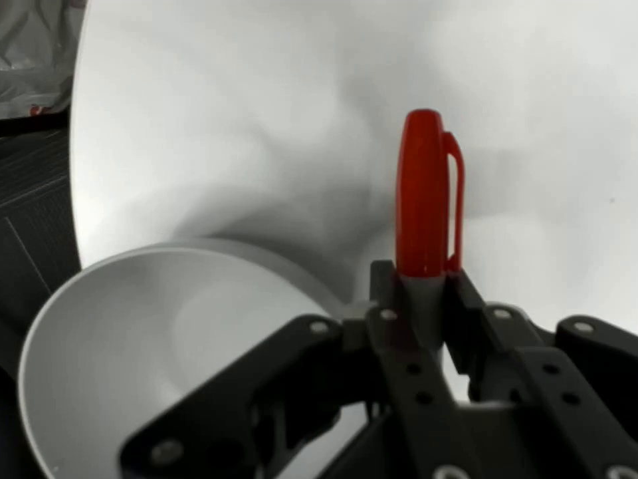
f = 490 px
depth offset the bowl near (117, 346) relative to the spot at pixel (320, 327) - 5.5 inches.
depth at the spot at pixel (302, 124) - 9.1 inches.
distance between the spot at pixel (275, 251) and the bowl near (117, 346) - 3.9 inches.
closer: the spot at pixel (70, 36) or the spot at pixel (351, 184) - The spot at pixel (351, 184).
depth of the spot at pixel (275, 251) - 10.0 inches.
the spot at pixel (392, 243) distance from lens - 9.5 inches.
